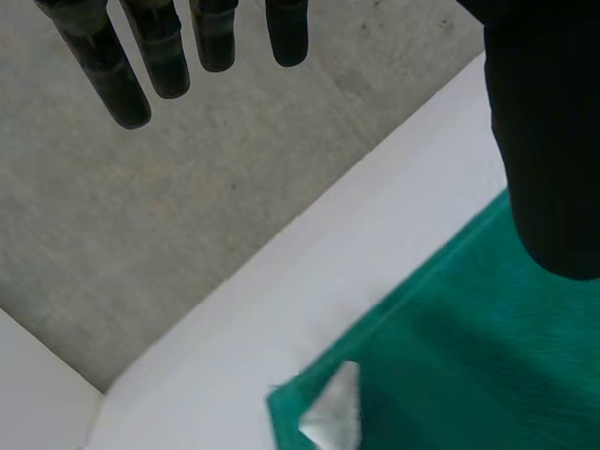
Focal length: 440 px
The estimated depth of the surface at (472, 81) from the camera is 608 mm.
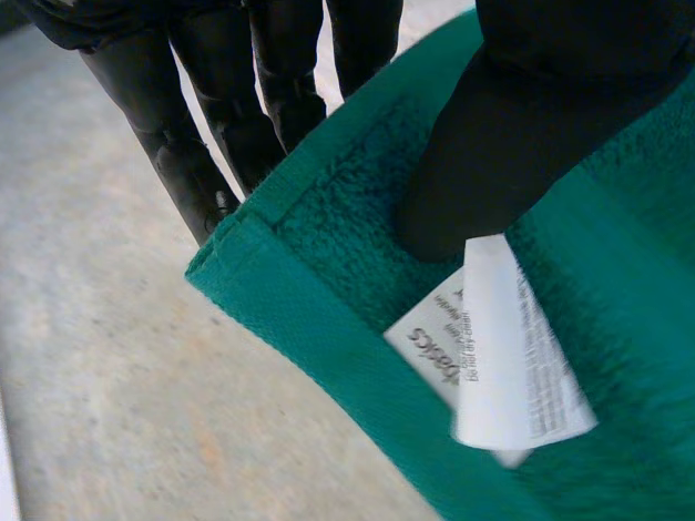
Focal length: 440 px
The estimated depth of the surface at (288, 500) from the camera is 465 mm.
